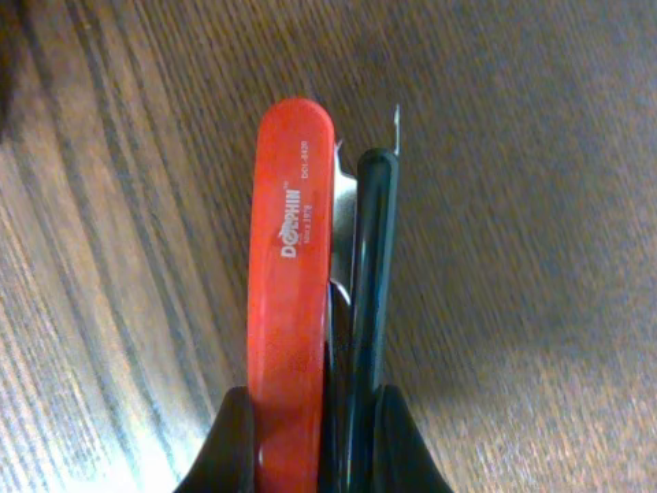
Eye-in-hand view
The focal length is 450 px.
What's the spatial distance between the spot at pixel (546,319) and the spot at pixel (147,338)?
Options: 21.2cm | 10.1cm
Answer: 10.1cm
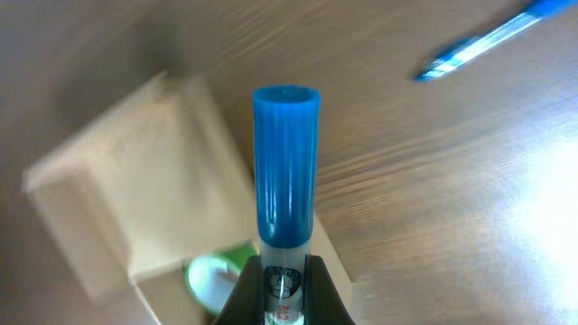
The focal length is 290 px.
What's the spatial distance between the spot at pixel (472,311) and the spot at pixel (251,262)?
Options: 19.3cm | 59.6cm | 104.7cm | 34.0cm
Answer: 34.0cm
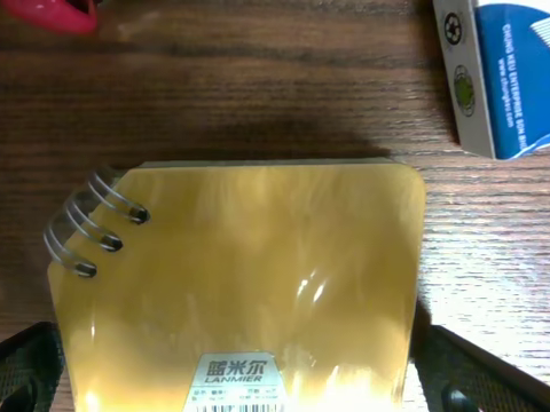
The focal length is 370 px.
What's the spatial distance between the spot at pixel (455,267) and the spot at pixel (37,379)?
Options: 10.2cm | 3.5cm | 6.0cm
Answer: 10.2cm
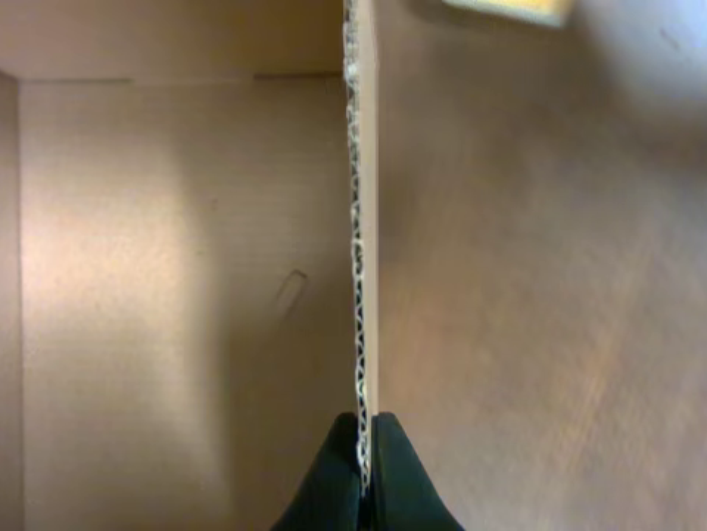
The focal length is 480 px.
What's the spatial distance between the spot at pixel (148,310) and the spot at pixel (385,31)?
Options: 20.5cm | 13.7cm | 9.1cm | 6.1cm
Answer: 20.5cm
